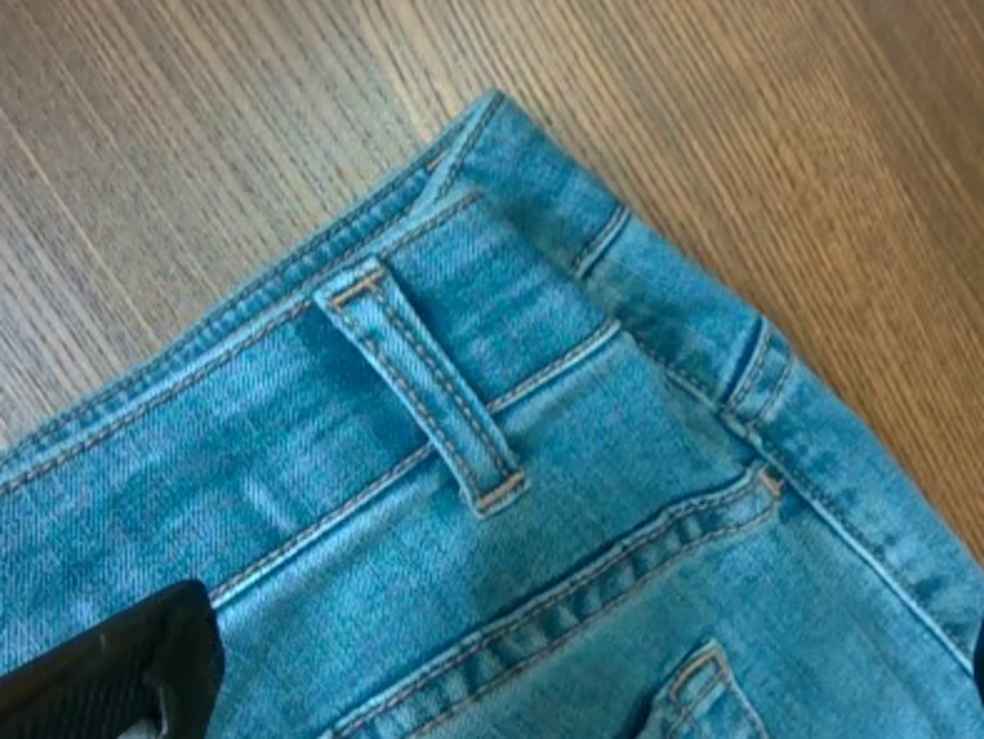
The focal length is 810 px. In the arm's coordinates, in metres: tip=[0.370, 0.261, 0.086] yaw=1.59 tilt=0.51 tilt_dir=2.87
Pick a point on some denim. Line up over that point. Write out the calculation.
Denim: at (573, 557)
Where the gripper would land: (537, 500)
Gap right in the picture ≈ 0.008 m
Gap up in the picture ≈ -0.013 m
Picture right, in the arm's axes = (cos(yaw), sin(yaw)) = (cos(1.59), sin(1.59)) = (-0.019, 1.000)
Picture up, in the arm's axes = (-sin(yaw), cos(yaw)) = (-1.000, -0.019)
Move = gap right * picture right + gap up * picture up = 0.008 * (-0.019, 1.000) + (-0.013) * (-1.000, -0.019) = (0.013, 0.008) m
Target = tip + move = (0.370, 0.261) + (0.013, 0.008) = (0.383, 0.269) m
Distance to move = sqrt(0.013^2 + 0.008^2) = 0.015 m
Lined up to begin with (within 0.02 m)? 0.015 < 0.02, so yes
